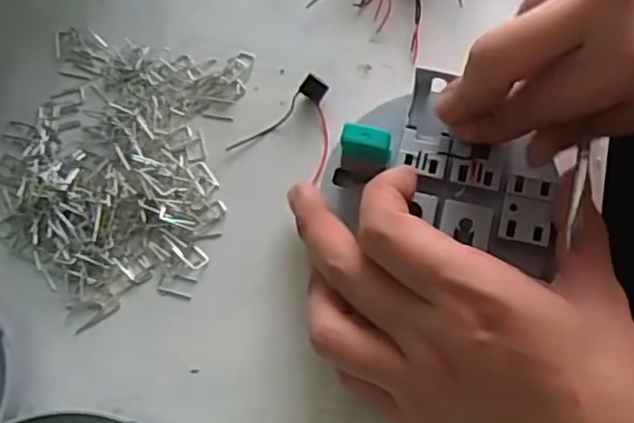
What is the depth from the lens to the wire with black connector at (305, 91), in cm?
30.4
